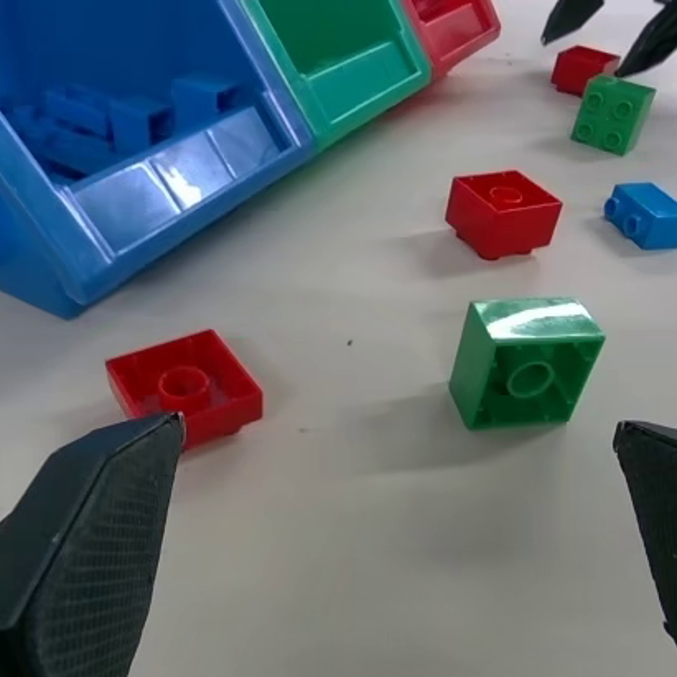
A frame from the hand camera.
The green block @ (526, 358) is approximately 1.5 in in width.
